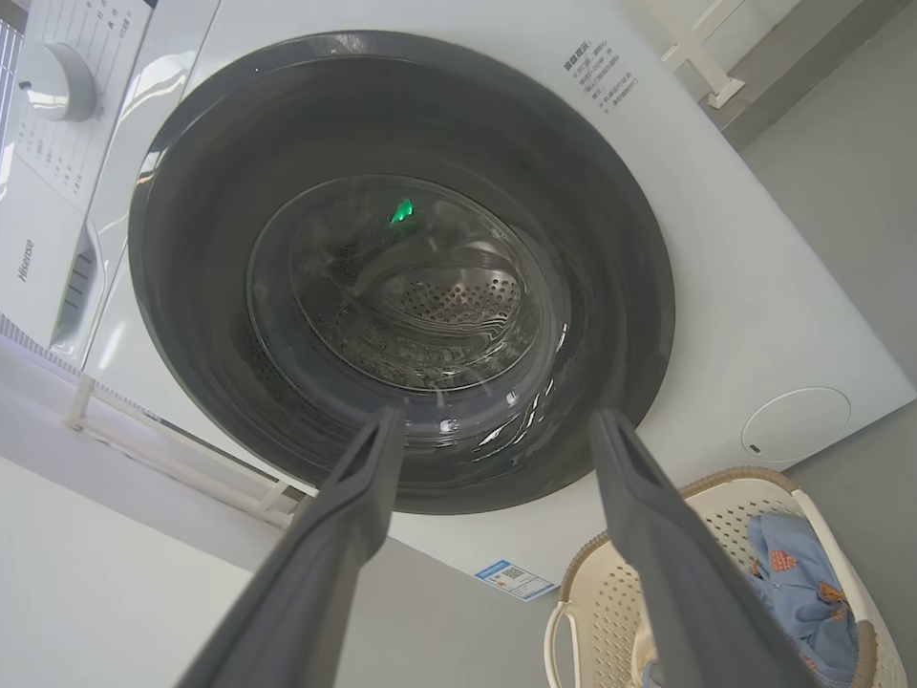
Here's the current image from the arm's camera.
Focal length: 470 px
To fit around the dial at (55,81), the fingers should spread 6 cm.
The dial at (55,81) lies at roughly 32 cm from the camera.
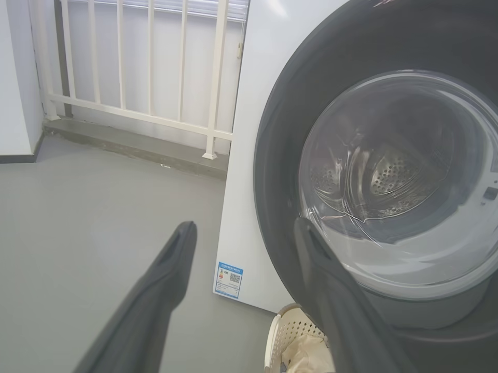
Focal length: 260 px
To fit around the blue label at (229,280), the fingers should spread 6 cm.
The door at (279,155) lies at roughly 47 cm from the camera.
